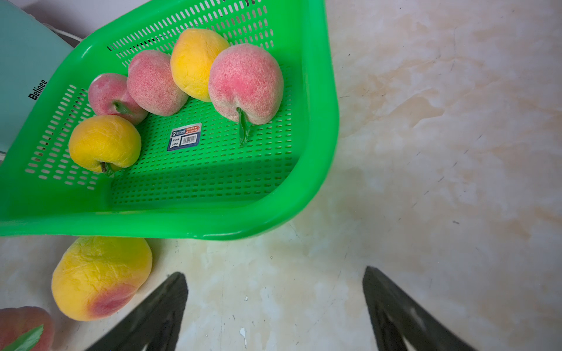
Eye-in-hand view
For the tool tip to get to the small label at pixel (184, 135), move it 13 cm left, 0 cm up and 21 cm forward.
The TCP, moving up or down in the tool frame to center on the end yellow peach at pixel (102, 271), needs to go 7 cm down.
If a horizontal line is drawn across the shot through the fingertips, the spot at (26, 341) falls below it.
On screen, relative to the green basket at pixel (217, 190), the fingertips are lower.
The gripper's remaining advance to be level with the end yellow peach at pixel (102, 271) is 6 cm.
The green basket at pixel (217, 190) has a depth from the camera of 23 cm.
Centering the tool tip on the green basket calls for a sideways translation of 7 cm left.
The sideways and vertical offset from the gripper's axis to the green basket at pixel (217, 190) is 7 cm left and 4 cm down.
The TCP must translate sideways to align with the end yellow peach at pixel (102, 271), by 16 cm left.
